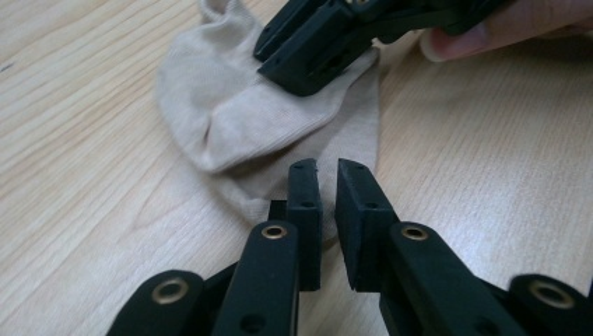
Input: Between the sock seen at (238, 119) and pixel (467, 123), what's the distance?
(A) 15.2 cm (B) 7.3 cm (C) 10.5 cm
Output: C
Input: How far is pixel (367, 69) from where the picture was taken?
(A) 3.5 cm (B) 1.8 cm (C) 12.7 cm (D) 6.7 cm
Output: C
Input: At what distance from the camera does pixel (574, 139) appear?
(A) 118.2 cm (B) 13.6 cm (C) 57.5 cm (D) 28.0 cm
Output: B
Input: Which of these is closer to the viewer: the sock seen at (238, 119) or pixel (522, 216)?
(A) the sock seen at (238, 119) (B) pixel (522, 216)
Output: A
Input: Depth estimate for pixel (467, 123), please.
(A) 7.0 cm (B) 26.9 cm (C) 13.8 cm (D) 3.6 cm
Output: C
